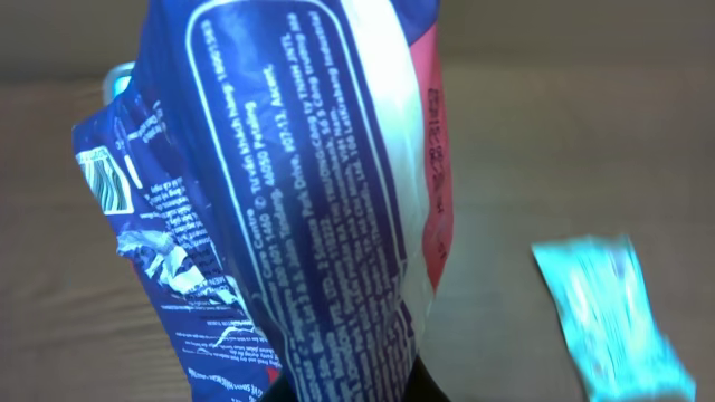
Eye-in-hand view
camera to the spot at pixel (167, 373) distance pls
(Unit: inches)

13.4 in

camera to the spot at pixel (132, 217) distance pls
(Unit: inches)

5.3 in

camera to the spot at pixel (102, 60) distance pls
(Unit: inches)

16.5 in

camera to the spot at pixel (684, 72) distance pls
(Unit: inches)

14.1 in

